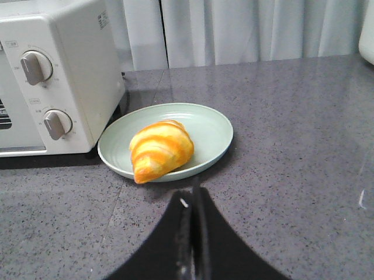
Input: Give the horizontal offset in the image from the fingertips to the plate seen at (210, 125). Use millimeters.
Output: 35 millimeters right
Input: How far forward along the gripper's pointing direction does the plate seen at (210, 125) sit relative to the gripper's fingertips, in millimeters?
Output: Approx. 334 millimeters
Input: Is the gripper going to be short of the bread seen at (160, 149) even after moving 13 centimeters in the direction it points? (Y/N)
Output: Y
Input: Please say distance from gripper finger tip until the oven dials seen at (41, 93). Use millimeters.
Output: Approx. 304 millimeters
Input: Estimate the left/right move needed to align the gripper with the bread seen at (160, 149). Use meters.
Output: 0.033 meters left
